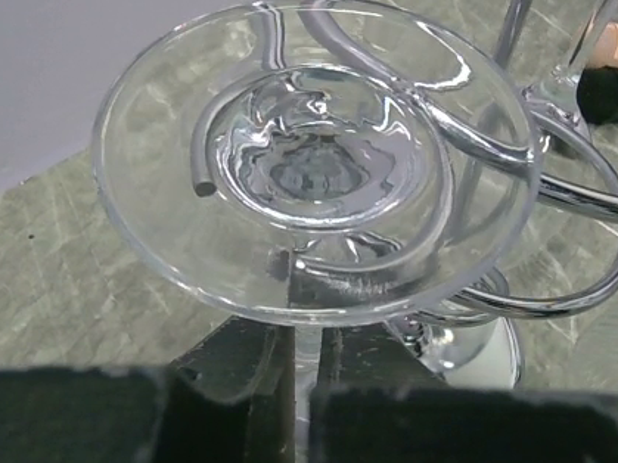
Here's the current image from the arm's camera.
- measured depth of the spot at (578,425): 3 cm
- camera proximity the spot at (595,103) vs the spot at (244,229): the spot at (244,229)
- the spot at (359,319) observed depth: 10 cm
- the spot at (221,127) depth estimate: 14 cm
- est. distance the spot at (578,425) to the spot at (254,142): 12 cm
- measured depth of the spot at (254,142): 14 cm
